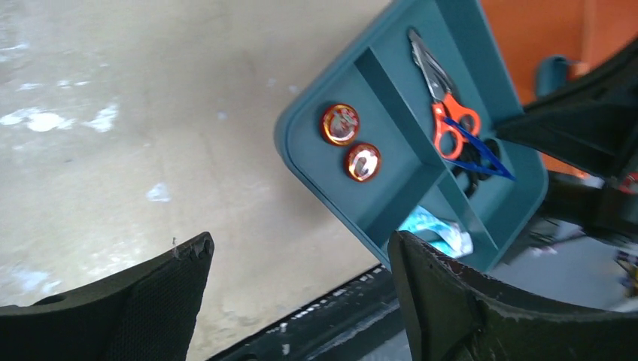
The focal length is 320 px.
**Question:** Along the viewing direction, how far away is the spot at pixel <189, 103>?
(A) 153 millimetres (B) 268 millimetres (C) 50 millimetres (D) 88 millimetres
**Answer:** (B)

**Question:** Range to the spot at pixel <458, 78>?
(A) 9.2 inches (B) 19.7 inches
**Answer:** (A)

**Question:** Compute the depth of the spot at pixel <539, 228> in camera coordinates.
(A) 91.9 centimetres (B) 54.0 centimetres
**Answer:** (B)

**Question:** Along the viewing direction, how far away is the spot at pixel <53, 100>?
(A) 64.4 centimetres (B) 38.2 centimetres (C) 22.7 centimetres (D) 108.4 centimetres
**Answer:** (C)

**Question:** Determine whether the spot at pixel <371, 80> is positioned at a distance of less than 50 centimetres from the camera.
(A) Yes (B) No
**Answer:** (A)

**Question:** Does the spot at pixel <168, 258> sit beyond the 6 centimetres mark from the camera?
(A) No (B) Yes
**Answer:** (B)

